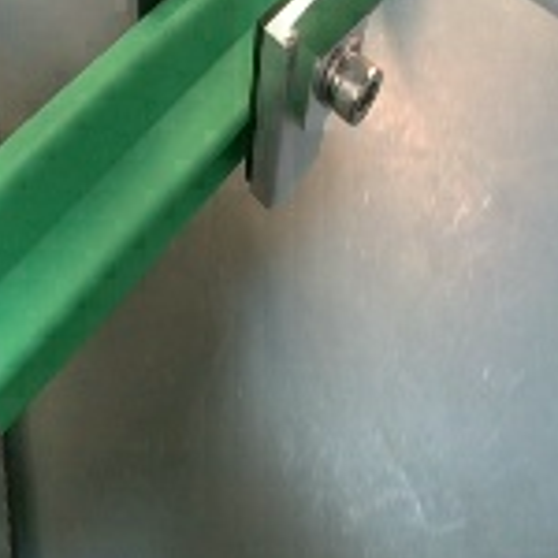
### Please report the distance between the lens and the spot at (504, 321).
20.1 cm

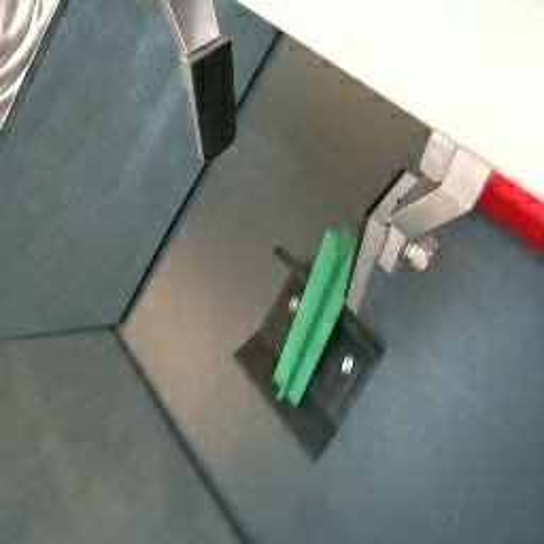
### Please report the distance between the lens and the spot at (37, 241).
42.7 cm

